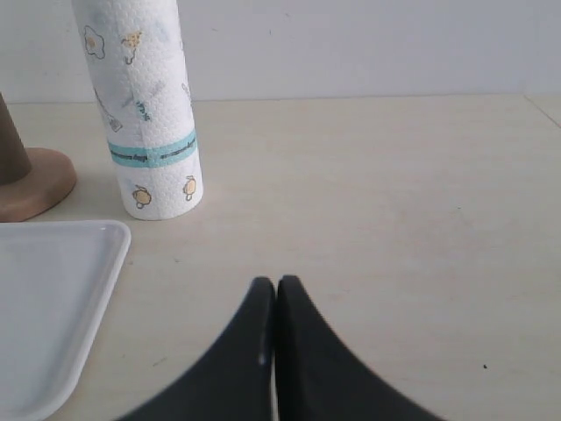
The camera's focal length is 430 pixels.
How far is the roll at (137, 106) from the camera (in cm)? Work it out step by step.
Real size ≈ 7.9 cm
Edge pixels: (99, 112), (191, 98)
Size in pixels = √((191 − 99)² + (112 − 98)²) = 93 px
Depth = focal length × real size ÷ size in pixels = 430 × 7.9 ÷ 93 = 36.5 cm
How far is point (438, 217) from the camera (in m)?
0.42
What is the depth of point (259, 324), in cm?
8.9
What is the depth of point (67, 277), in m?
0.37
